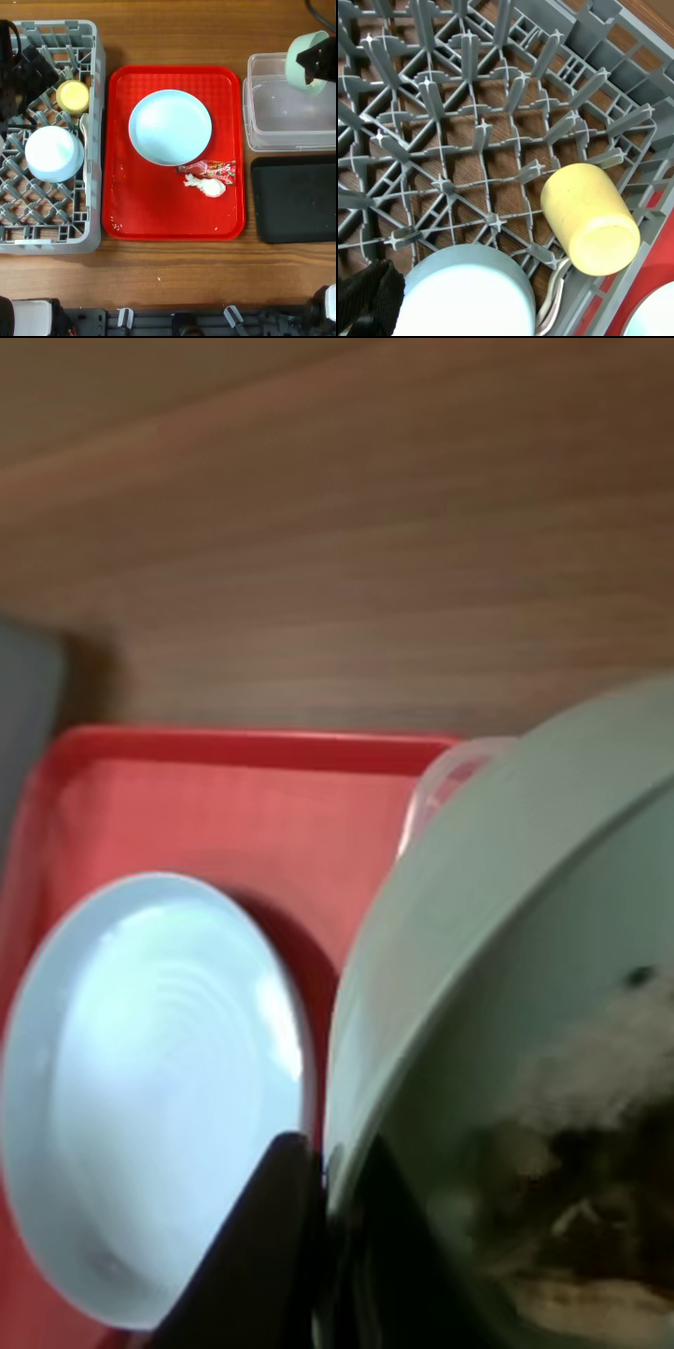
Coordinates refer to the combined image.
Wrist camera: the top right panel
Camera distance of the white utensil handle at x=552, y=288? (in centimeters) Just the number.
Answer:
27.4
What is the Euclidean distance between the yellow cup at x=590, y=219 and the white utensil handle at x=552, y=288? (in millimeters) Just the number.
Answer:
94
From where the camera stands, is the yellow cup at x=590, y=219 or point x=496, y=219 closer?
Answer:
yellow cup at x=590, y=219
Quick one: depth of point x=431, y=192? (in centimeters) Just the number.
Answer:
30.4
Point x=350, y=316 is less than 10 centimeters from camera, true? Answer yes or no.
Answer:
yes
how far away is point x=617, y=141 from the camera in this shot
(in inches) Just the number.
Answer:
13.2
